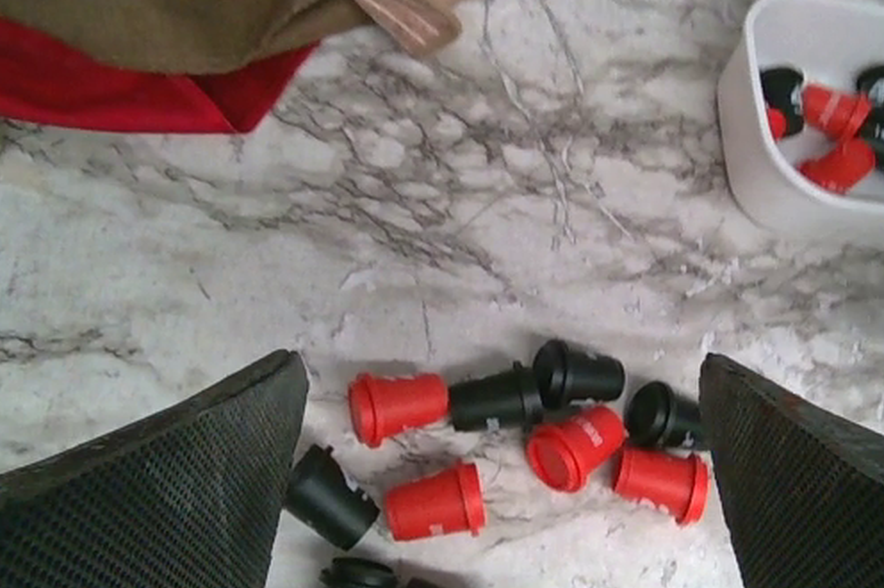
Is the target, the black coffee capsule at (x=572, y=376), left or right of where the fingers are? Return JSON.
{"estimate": "right"}
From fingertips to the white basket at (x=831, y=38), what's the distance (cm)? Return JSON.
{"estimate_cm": 44.6}
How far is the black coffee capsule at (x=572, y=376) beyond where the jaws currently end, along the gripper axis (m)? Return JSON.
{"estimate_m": 0.103}
